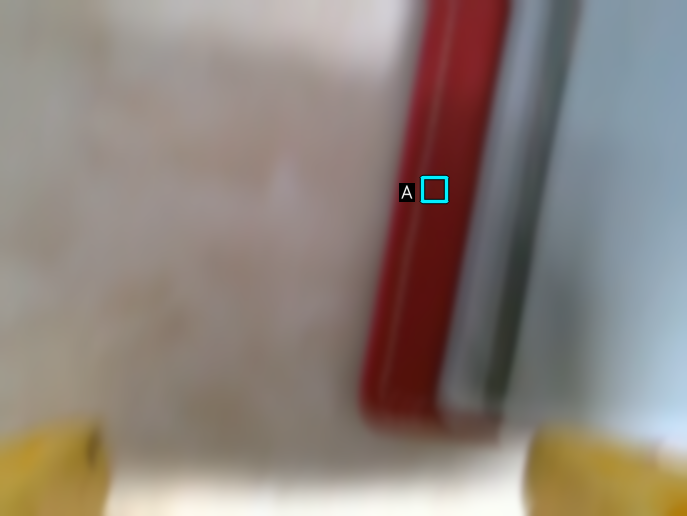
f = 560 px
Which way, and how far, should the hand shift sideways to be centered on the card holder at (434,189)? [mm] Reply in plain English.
20 millimeters to the right.
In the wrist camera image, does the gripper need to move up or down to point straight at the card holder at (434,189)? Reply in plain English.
Camera frame says up.
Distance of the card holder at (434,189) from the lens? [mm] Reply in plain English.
94 millimeters or so.
